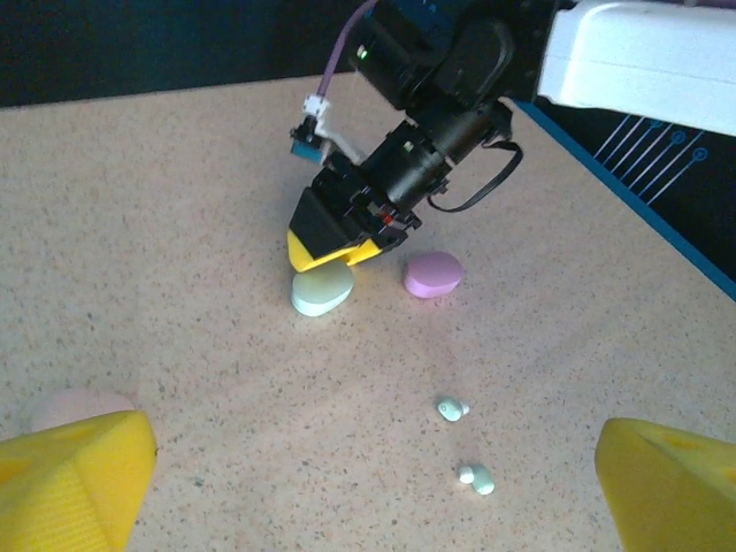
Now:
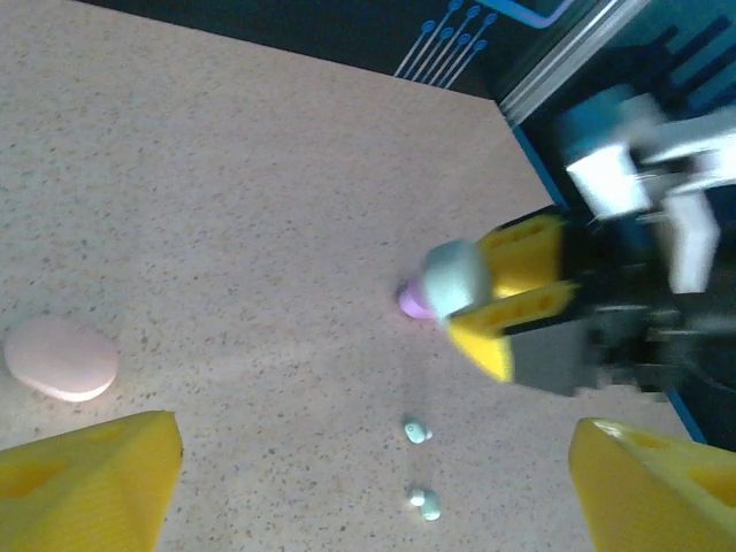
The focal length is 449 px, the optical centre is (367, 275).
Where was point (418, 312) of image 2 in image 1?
[427, 291]
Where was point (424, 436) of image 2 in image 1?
[461, 412]
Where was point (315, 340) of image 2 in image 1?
[328, 347]
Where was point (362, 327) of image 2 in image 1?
[374, 321]
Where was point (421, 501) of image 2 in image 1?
[471, 478]
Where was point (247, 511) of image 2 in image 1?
[293, 525]
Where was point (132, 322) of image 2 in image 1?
[147, 375]
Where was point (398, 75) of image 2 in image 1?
hidden
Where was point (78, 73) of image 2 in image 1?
[55, 167]
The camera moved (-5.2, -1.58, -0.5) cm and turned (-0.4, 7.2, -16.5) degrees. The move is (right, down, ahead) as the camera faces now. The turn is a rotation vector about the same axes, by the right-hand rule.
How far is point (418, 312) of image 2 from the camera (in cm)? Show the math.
Match in image 1: (427, 291)
Lens distortion: small
Corrected for the turn = (427, 291) rotated by (0.4, -7.2, 16.5) degrees = (364, 296)
Parallax in x = 364 - 418 = -54 px
Pixels from centre = 364 - 367 = -3 px
Depth = (focal length × move right - pixels from centre × move ahead) / parallax = (449 × (-5.2) - (-3) × (-0.5)) / (-54) = (-2334.8 - 1.5) / (-54) = -2336.3 / (-54) = 43.3 cm
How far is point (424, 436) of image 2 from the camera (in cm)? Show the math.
Match in image 1: (461, 412)
Lens distortion: small
Corrected for the turn = (461, 412) rotated by (0.4, -7.2, 16.5) degrees = (363, 420)
Parallax in x = 363 - 424 = -61 px
Pixels from centre = 363 - 367 = -4 px
Depth = (focal length × move right - pixels from centre × move ahead) / parallax = (449 × (-5.2) - (-4) × (-0.5)) / (-61) = (-2334.8 - 2) / (-61) = -2336.8 / (-61) = 38.3 cm
